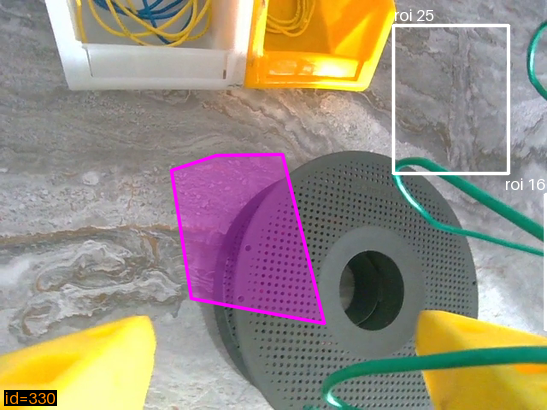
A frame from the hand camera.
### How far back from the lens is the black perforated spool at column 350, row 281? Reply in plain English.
300 mm or so.

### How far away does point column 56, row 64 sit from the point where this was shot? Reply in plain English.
Roughly 243 mm.

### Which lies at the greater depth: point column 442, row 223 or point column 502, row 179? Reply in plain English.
I'd go with point column 502, row 179.

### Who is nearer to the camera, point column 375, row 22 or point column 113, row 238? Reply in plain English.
Should be point column 113, row 238.

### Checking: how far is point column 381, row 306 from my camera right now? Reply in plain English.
Estimated at 260 mm.

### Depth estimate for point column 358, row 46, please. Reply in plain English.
Close to 298 mm.

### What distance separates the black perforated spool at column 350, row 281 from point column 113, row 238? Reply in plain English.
Roughly 198 mm in a straight line.

